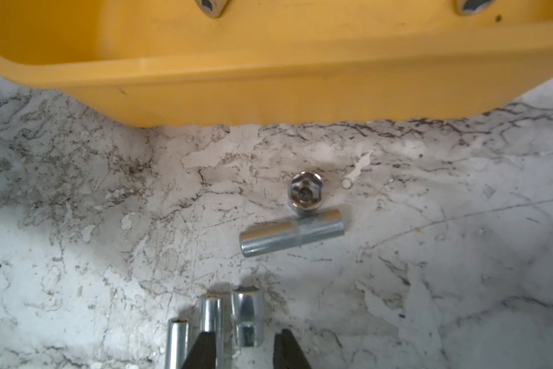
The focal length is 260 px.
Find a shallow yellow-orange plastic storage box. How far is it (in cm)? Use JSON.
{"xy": [423, 58], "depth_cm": 6.5}
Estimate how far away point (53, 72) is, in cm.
8.4
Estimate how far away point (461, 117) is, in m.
0.12
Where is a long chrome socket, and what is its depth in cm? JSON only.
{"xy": [270, 238], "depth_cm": 11.8}
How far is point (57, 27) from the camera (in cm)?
12.7
